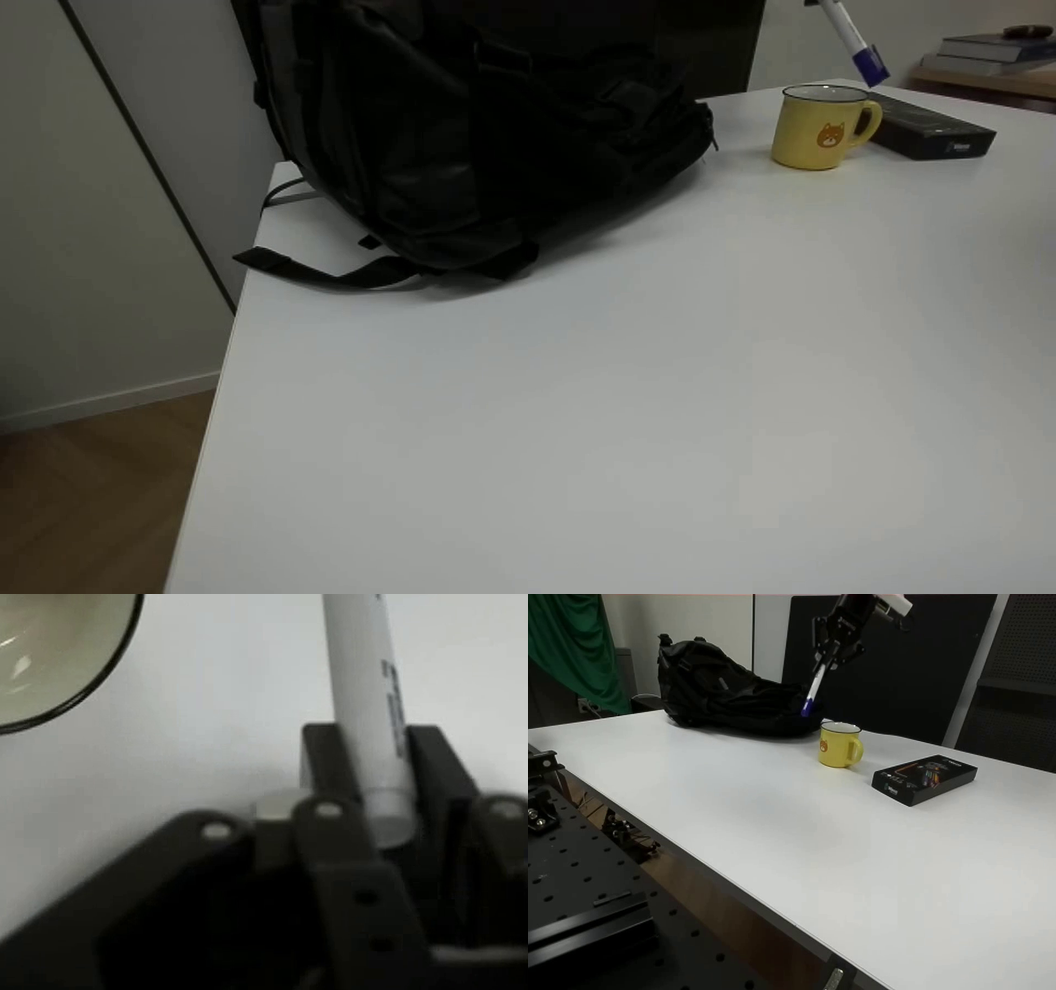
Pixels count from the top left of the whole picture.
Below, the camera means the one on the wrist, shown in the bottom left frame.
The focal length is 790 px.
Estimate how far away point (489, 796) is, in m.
0.133
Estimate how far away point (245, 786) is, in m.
0.382
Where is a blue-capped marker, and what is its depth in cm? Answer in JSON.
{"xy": [356, 619], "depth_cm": 17.7}
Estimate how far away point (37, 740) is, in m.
0.334
